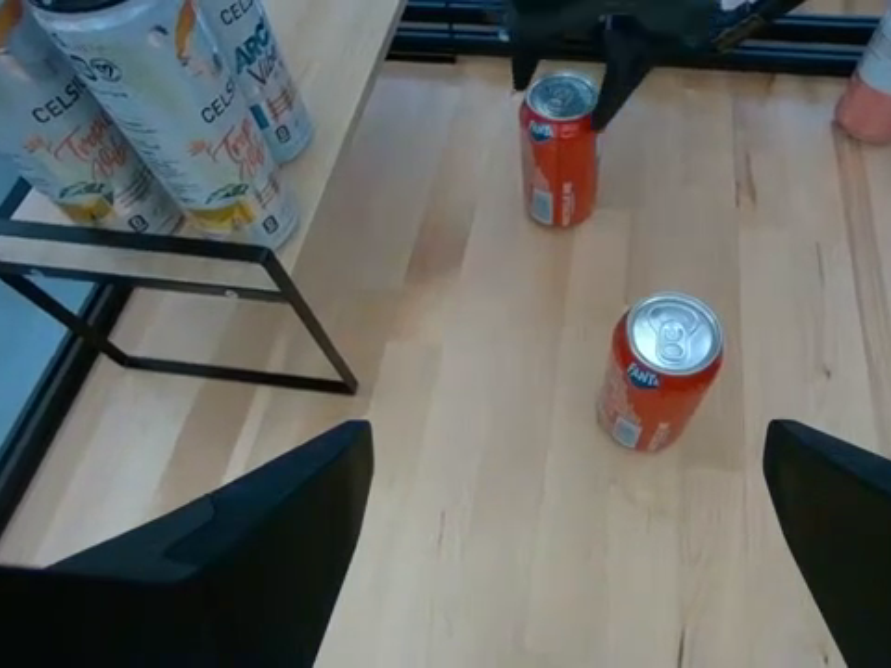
How far apart are the fingertips and the red can seen at [561, 95] (centimeters)? Format: JSON
Answer:
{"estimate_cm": 39.6}
How far apart are the fingertips and the white can seen at [136, 43] (centimeters)? Format: JSON
Answer:
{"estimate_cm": 23.6}
